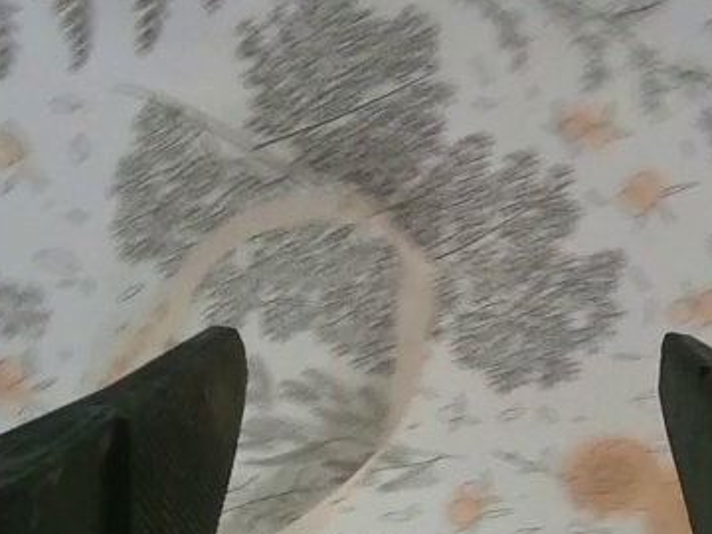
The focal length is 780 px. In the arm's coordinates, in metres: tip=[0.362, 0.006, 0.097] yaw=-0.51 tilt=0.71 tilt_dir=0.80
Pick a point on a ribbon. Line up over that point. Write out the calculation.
Ribbon: pixel (418, 317)
Spot straight below the gripper: (389, 258)
Error right in the image ≈ 0.009 m
Error up in the image ≈ -0.019 m
Image right, in the arm's axes = (cos(yaw), sin(yaw)) = (cos(-0.51), sin(-0.51)) = (0.873, -0.488)
Image up, in the arm's axes = (-sin(yaw), cos(yaw)) = (0.488, 0.873)
Move = error right × image right + error up × image up = 0.009 × (0.873, -0.488) + (-0.019) × (0.488, 0.873) = (-0.001, -0.021) m
Goal = tip + move = (0.362, 0.006) + (-0.001, -0.021) = (0.361, -0.015) m
Distance to move = √((-0.001)² + (-0.021)²) = 0.021 m
Lined up before moving (within 0.02 m)? 0.021 ≥ 0.02, so no
